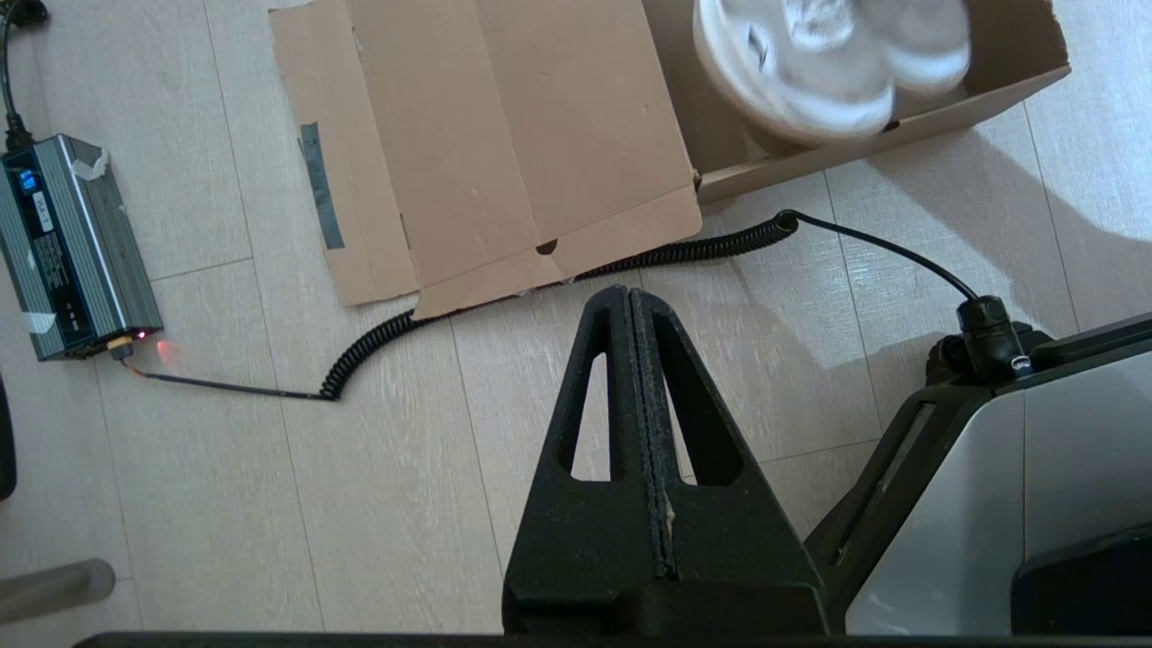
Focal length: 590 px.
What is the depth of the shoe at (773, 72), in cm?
47.1
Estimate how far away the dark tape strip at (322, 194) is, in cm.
68.8
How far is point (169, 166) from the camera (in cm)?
68.7
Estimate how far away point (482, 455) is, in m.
0.648
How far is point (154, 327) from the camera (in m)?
0.677
